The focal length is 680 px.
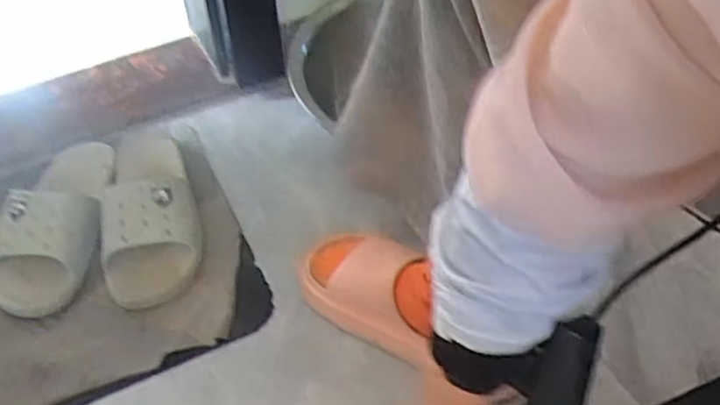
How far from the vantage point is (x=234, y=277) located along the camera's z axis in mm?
781

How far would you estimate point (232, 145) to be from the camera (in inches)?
36.60

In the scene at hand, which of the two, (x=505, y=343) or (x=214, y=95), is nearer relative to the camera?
(x=505, y=343)

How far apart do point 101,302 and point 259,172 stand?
0.262 metres

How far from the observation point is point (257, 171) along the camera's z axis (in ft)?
2.965

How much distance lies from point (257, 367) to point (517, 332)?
38.0 cm

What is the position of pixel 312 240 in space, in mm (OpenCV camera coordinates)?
(-57, 46, 817)

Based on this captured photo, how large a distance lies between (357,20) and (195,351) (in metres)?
0.497

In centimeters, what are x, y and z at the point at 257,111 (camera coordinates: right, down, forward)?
(-14.6, -12.9, 97.0)

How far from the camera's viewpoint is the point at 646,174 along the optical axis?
300 millimetres

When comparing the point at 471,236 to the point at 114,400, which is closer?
the point at 471,236

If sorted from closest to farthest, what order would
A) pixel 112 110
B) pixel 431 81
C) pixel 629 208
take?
pixel 629 208
pixel 431 81
pixel 112 110

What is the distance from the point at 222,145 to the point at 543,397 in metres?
0.619

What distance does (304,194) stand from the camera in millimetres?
873

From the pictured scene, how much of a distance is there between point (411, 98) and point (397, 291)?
0.707ft

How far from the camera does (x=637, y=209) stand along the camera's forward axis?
0.321 meters

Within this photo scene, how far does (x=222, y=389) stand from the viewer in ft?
2.251

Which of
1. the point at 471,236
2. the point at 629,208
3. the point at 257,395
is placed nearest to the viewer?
the point at 629,208

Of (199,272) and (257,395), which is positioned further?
(199,272)

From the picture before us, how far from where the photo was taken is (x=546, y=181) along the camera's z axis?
323mm

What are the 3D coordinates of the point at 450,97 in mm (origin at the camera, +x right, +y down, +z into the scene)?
(66, -76, 494)

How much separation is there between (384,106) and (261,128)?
1.385 feet

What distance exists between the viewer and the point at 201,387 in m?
0.686
